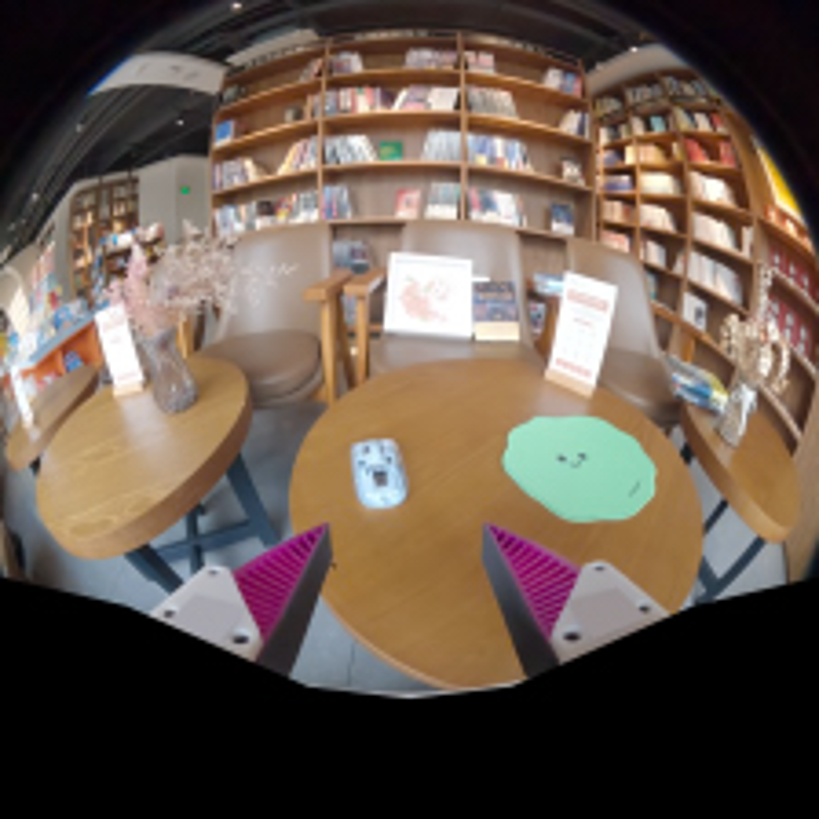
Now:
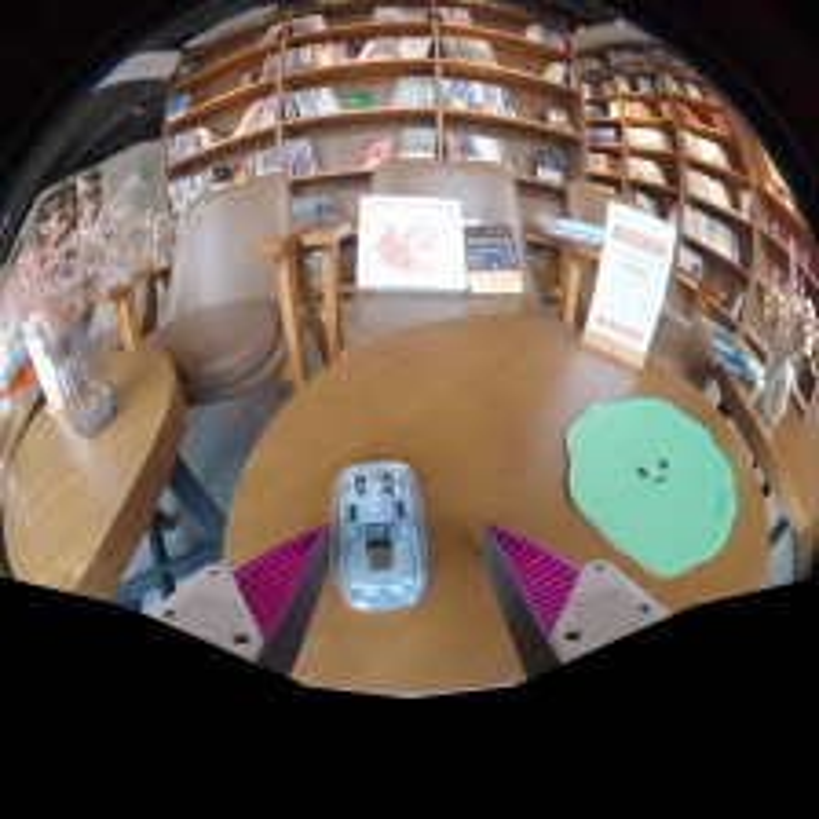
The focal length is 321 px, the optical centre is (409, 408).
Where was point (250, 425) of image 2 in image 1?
[281, 439]
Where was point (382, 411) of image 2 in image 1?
[394, 412]
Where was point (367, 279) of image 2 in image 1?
[392, 324]
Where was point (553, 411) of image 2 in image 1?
[505, 419]
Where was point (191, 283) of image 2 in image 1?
[242, 310]
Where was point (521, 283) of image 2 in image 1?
[518, 332]
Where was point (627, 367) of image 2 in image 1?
[578, 396]
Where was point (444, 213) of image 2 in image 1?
[457, 271]
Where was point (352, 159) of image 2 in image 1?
[385, 206]
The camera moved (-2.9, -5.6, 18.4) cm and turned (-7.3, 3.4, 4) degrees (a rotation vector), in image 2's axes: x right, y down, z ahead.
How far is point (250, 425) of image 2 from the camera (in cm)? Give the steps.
Match in image 1: (281, 439)
Lens distortion: too large to triangulate
Estimated depth ≈ 109.7 cm
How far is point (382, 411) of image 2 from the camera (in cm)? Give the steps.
Match in image 1: (394, 412)
Lens distortion: small
Without the rotation = (394, 412) rotated by (7.3, -3.4, -4) degrees = (374, 373)
Disparity in y = 373 − 411 = -38 px
Pixels from centre = 373 − 408 = -35 px
Depth = (focal length × move down − pixels from centre × move ahead) ÷ disparity = (321 × (-5.6) − (-35) × 18.4) ÷ (-38) = (-1797.6 − (-644)) ÷ (-38) = -1153.6 ÷ (-38) = 30.4 cm
